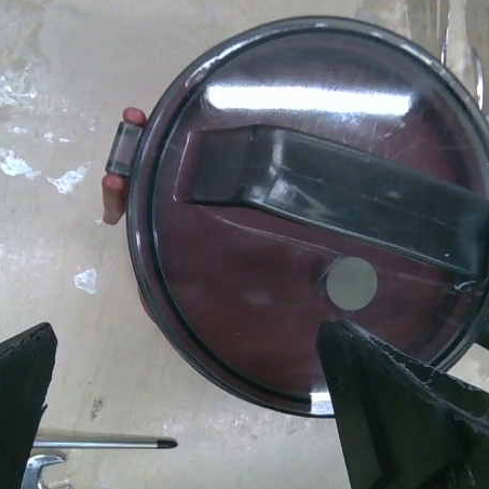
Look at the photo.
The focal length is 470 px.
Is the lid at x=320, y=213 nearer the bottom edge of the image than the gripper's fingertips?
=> no
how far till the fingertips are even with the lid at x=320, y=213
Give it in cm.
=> 2.5
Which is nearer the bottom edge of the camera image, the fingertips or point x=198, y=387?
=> point x=198, y=387
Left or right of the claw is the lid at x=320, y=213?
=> right
